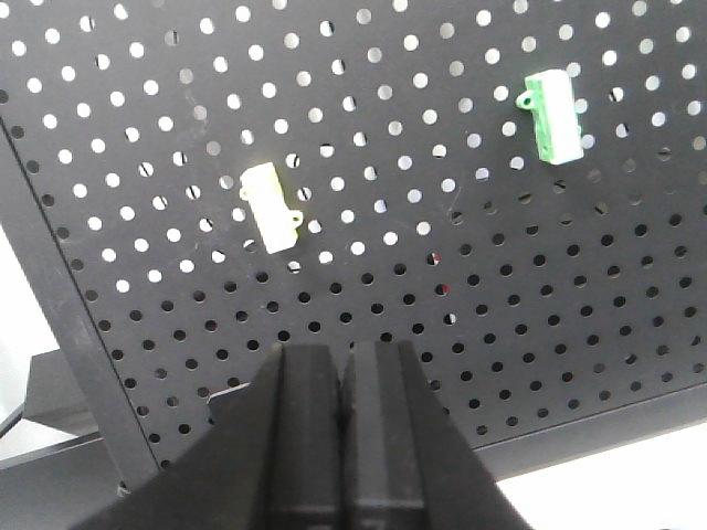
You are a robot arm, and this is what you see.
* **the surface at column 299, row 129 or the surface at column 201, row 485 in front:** the surface at column 201, row 485
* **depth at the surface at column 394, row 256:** 25.3 cm
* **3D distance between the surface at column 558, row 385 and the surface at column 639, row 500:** 6.3 cm
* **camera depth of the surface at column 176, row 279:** 25.4 cm
